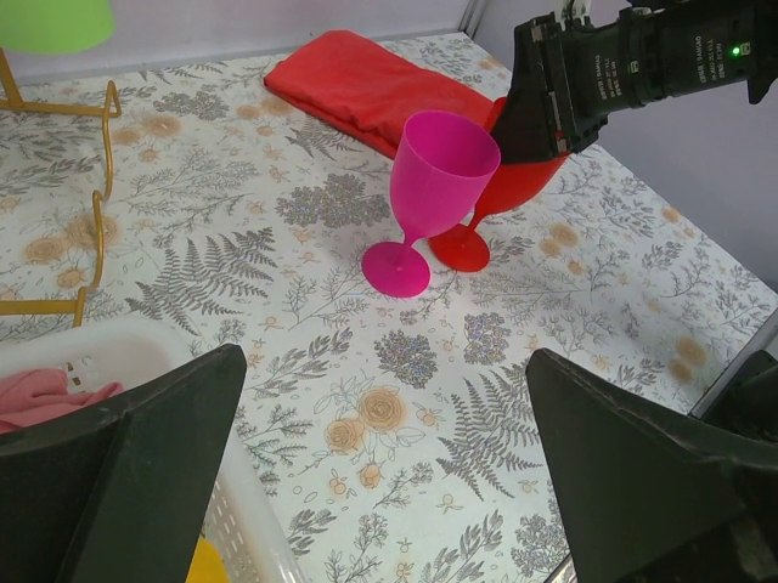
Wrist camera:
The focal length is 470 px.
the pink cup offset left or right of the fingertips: right: 42 mm
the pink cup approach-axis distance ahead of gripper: 218 mm
